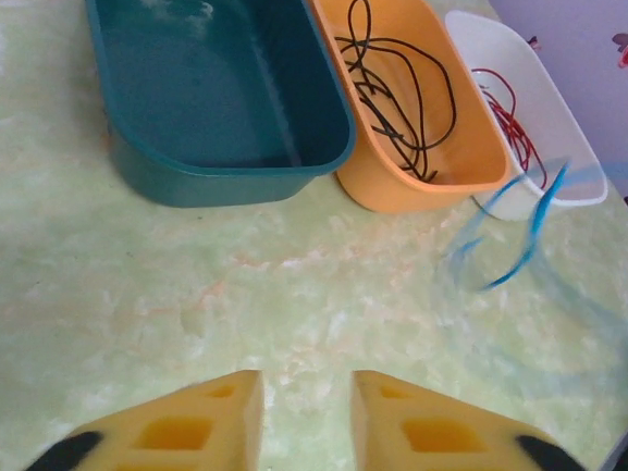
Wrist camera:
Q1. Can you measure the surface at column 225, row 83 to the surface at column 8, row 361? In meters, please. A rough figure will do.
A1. 0.25 m

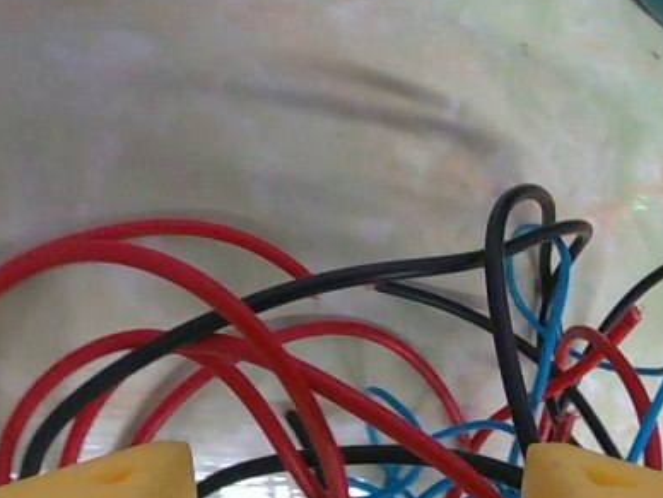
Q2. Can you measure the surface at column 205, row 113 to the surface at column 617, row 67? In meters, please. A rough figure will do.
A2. 0.12 m

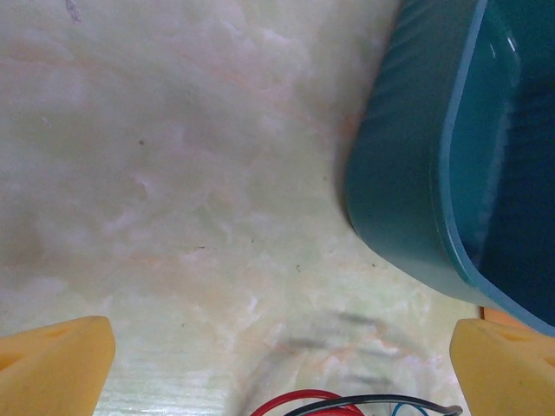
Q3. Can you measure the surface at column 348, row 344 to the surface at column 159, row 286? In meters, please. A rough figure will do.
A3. 0.11 m

